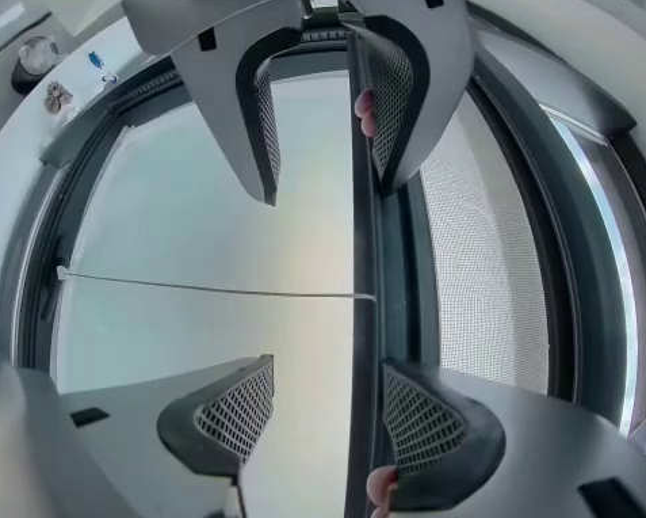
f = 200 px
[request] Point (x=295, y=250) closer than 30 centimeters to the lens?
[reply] yes
